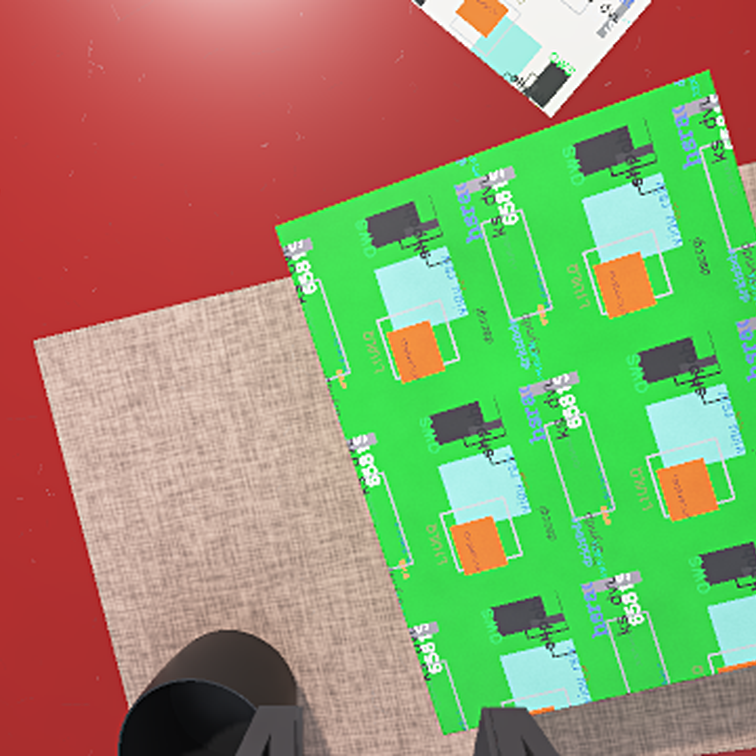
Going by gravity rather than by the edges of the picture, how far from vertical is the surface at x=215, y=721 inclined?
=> Around 90 deg
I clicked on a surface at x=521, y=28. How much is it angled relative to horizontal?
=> Around 0 deg
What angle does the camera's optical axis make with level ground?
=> Around 82 deg
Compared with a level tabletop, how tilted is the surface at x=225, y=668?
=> Around 89 deg
